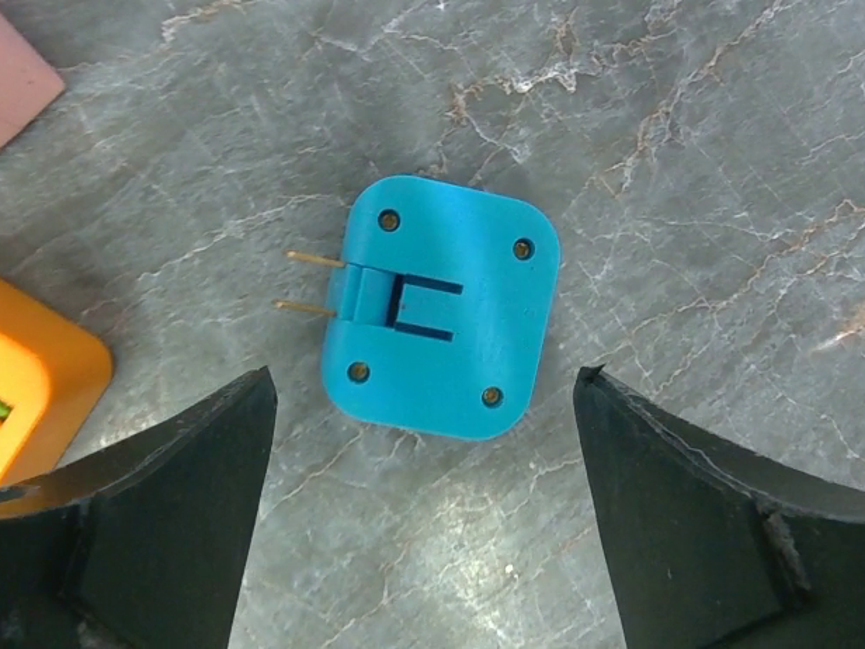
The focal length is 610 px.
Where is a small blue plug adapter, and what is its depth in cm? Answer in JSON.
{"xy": [440, 297], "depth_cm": 15.7}
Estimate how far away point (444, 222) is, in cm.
15.6
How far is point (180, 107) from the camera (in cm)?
16.3
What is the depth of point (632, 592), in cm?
10.9
